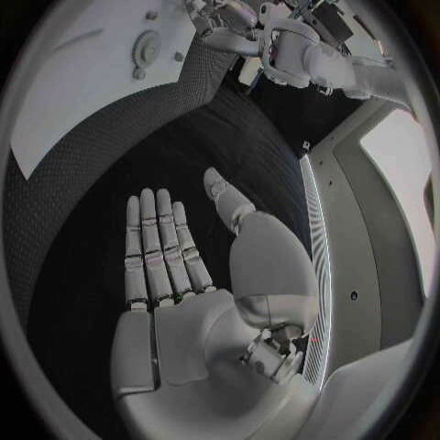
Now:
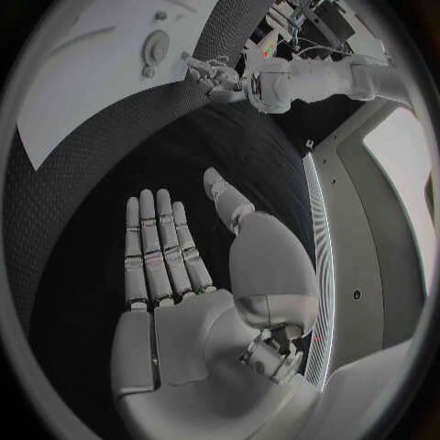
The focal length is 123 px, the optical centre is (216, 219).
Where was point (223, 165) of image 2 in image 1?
[221, 166]
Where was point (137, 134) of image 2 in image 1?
[130, 135]
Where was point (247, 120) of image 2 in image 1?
[244, 121]
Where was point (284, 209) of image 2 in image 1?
[281, 210]
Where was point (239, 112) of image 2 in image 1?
[236, 113]
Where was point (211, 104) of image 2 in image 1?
[206, 106]
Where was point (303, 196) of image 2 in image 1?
[300, 197]
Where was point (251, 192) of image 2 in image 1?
[247, 193]
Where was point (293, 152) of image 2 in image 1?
[290, 154]
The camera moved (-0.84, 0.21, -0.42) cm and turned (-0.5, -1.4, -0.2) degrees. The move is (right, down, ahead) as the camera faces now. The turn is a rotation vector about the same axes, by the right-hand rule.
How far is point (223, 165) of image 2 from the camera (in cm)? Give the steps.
Match in image 1: (221, 166)
Lens distortion: too large to triangulate
Estimated depth ≈ 96.6 cm
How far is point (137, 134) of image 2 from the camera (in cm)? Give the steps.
Match in image 1: (130, 135)
Lens distortion: too large to triangulate
Estimated depth ≈ 26.0 cm
